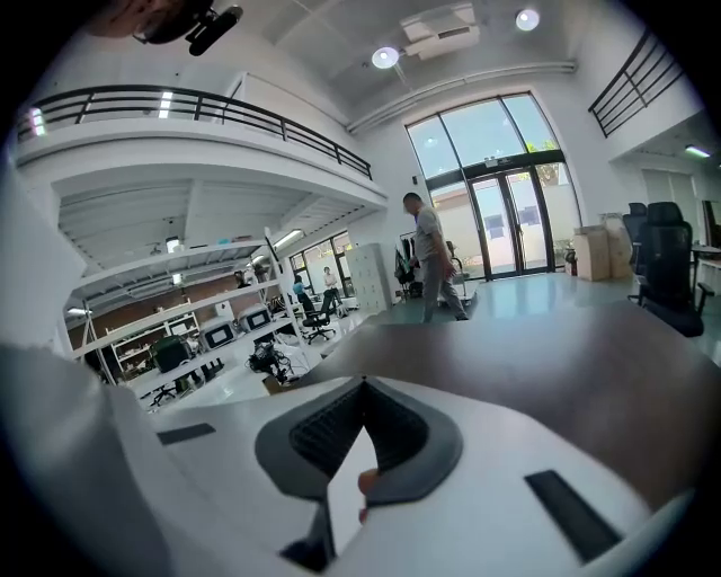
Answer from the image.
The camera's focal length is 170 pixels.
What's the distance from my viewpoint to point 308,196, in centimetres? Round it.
328 centimetres
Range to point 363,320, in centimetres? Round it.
469 centimetres
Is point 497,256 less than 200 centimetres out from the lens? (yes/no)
no
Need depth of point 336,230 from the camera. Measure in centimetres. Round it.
574 centimetres
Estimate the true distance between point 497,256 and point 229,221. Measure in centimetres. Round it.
666 centimetres
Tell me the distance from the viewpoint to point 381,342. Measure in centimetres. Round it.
80 centimetres
